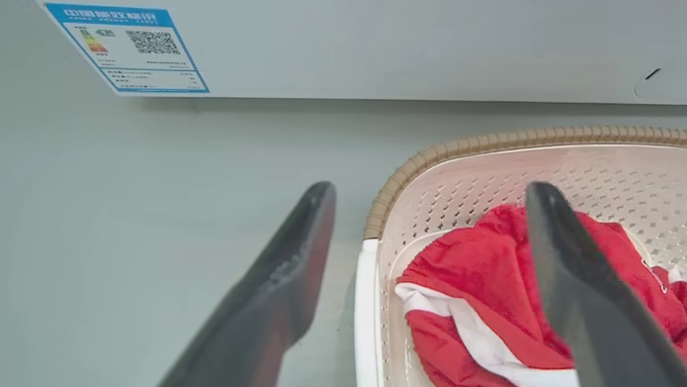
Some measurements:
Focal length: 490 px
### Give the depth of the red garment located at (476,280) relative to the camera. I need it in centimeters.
Around 33.2 centimeters.

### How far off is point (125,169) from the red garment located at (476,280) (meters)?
About 0.291 meters, straight-line.

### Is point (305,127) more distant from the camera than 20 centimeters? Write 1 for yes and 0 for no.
1

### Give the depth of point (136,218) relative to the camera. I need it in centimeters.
It's about 40.7 centimeters away.

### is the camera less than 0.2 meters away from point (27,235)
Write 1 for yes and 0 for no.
0

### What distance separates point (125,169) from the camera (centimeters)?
Approximately 41.9 centimeters.

